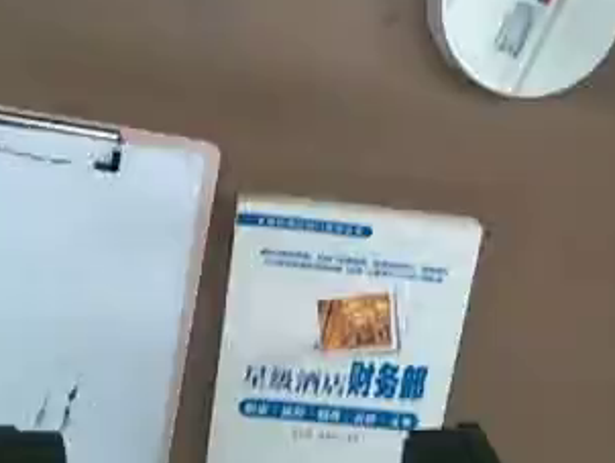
What depth would a depth sensor at the camera report for the white clipboard at pixel 29,311? Report lengths in cm. No need to be exact. Number only.
Answer: 54
Please determine how far apart the white clipboard at pixel 29,311 and the blue-and-white book at pixel 345,357 are. Report lengths in cm. No need to be exact. Number only.
Answer: 22
Can you tell how far the spot at pixel 247,298 is from the camera? Report lengths in cm. No need to be exact. Number only.
Answer: 55
what is distance of the blue-and-white book at pixel 345,357 to the camera
Report lengths in cm. No need to be exact. Number only.
Answer: 57
Using depth, how far is the spot at pixel 453,272 from the spot at pixel 141,425? Report lengths in cm. No need to be exact. Number only.
Answer: 25
How far away does the spot at pixel 141,425 sit from the point where this was shot? Report lengths in cm. No need to be exact. Number only.
Answer: 58
How far is the spot at pixel 198,417 from me, looking through this camera? Report lengths in cm. No need to be exact. Number only.
Answer: 59
